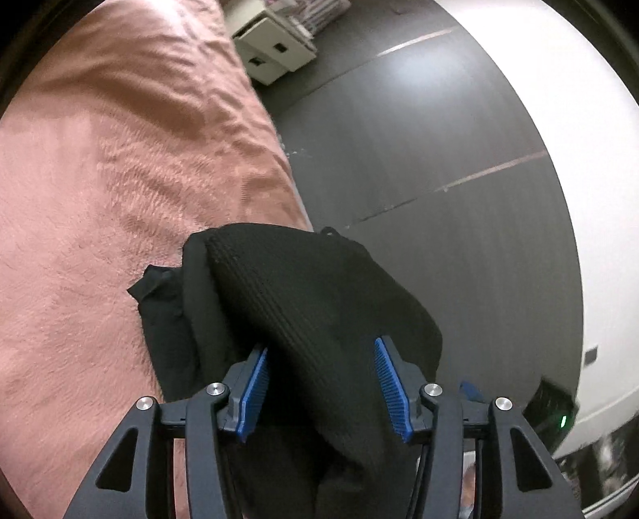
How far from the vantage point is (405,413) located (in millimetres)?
67

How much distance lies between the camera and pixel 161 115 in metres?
0.147

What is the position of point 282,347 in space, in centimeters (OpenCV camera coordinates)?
(-1.6, 3.8, 10.4)

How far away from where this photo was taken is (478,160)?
2.436 feet

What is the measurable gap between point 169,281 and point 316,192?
1.028 metres

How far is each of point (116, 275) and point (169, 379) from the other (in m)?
0.066

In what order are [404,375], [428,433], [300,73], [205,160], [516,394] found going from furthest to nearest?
[300,73], [516,394], [205,160], [404,375], [428,433]

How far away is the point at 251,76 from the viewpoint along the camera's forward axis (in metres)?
0.926

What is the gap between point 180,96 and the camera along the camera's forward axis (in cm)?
15.5

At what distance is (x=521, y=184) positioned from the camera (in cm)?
67.1

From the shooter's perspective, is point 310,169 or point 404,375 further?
point 310,169

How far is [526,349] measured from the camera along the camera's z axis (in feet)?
2.388

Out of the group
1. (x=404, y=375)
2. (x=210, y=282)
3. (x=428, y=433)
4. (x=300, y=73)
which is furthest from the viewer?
(x=300, y=73)

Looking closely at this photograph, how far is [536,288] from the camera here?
2.277 feet

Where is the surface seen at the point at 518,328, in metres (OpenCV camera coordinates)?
(0.800, 0.263, 0.745)

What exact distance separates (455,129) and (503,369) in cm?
99.9

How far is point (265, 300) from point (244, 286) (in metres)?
0.011

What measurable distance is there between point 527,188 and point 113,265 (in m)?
1.074

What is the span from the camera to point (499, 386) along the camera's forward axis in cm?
80.1

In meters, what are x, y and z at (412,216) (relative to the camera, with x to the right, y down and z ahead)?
(0.356, -0.169, 0.917)

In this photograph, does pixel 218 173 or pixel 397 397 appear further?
pixel 218 173

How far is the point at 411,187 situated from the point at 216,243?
920mm

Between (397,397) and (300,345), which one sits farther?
(300,345)
